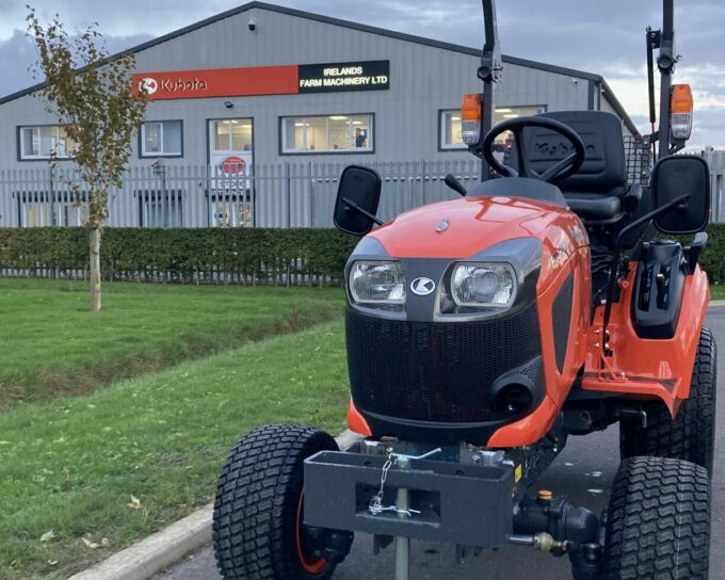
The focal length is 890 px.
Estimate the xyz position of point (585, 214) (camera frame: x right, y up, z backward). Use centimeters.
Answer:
(103, 35, -410)

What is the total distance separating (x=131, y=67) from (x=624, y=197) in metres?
11.3

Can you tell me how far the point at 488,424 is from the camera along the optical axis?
9.77 feet

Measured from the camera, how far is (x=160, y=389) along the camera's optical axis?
7.12m

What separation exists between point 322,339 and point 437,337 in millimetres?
6797

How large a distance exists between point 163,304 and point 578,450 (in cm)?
854

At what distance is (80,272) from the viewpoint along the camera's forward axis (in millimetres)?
18859

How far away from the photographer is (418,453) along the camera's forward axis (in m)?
3.11

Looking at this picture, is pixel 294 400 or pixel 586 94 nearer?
pixel 294 400

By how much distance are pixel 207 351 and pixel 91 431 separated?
4.34m

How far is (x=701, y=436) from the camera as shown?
13.5ft

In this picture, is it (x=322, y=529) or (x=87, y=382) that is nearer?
(x=322, y=529)

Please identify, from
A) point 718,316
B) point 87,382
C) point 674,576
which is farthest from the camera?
point 718,316

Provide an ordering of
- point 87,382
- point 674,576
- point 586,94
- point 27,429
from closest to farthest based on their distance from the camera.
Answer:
point 674,576 → point 27,429 → point 87,382 → point 586,94

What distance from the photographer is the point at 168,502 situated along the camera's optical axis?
443cm

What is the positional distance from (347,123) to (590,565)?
27152mm

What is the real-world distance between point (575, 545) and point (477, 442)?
1.62ft

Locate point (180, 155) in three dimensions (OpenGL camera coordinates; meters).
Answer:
(-6.27, 4.65, -31.08)

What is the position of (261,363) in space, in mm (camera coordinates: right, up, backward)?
(-933, -677, -8295)

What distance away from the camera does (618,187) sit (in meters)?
4.48

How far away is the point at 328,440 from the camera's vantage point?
3.71m

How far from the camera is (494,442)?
2.99m

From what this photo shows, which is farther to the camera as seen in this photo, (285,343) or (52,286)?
(52,286)
